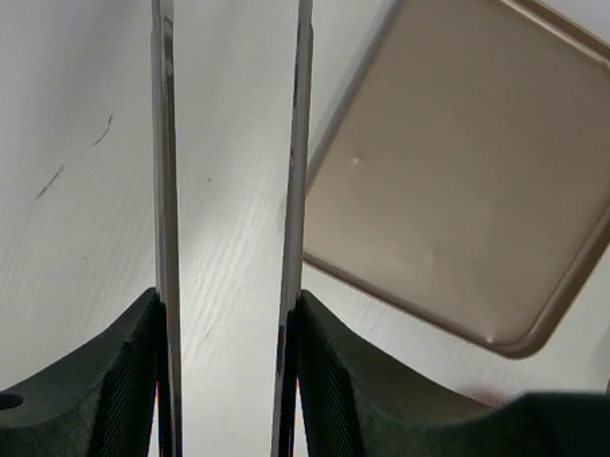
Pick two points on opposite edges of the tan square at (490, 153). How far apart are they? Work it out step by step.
True size ~ 18.9 cm
Edge pixels: (409, 311), (561, 17)
Size in pixels = sqrt((561 - 409)**2 + (311 - 17)**2) = 331 px
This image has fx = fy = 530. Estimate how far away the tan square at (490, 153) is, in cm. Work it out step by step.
Depth = focal length * true size / size in pixels = 530 * 18.9 / 331 = 30.3 cm
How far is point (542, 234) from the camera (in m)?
0.324
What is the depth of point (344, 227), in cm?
31.2
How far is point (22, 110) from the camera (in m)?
0.283
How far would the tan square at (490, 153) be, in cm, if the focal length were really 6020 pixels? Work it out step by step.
Depth = focal length * true size / size in pixels = 6020 * 18.9 / 331 = 343.7 cm
